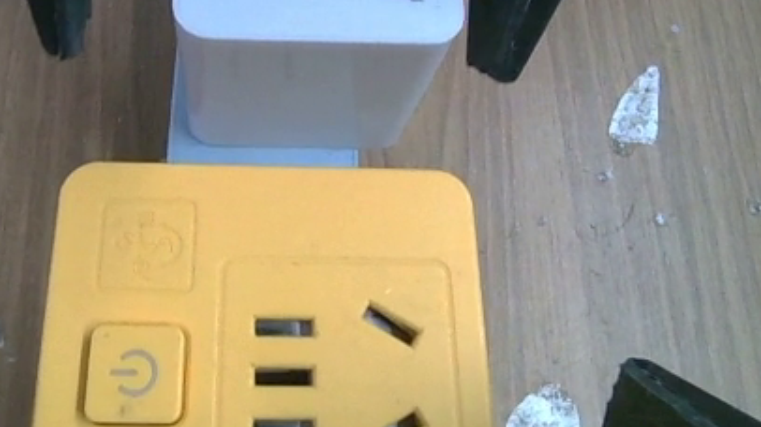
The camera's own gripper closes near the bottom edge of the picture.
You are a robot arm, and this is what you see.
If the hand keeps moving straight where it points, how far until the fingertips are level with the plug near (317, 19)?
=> 5.0 cm more.
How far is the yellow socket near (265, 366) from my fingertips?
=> 0.7 cm from the fingertips.
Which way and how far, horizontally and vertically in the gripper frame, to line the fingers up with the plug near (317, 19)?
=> You'd move 0.6 cm to the right and 3.8 cm up.
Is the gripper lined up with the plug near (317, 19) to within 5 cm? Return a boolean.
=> True
